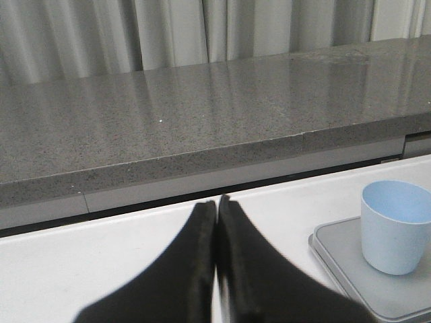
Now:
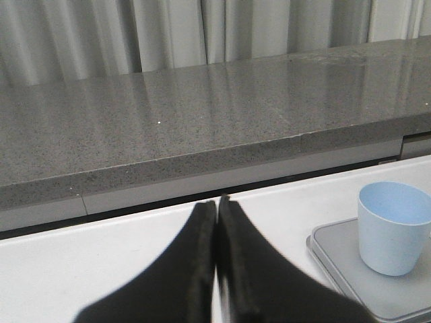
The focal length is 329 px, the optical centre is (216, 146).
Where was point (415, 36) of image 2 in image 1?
[417, 35]
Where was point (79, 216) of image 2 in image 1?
[81, 214]
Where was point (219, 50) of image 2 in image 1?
[220, 48]
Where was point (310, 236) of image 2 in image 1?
[313, 235]
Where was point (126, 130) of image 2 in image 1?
[128, 128]
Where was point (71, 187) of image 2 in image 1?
[72, 185]
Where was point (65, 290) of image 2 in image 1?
[67, 288]
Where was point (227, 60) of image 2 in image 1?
[229, 59]
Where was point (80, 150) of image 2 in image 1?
[81, 148]
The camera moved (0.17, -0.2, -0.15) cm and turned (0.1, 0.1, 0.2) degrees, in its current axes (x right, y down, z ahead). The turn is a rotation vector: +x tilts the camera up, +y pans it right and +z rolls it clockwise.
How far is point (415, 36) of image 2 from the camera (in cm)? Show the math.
Match in image 1: (417, 35)
Lens distortion: small
With the camera's turn undone = (417, 35) rotated by (-0.1, -0.1, -0.2) degrees = (416, 35)
Disparity in x = 416 - 415 = 1 px, too small to triangulate
Depth ~ 121.9 cm
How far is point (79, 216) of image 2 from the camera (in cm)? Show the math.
Match in image 1: (81, 214)
Lens distortion: small
With the camera's turn undone = (81, 214) rotated by (-0.1, -0.1, -0.2) degrees = (81, 215)
Disparity in x = 81 - 79 = 2 px, too small to triangulate
Depth ~ 55.1 cm
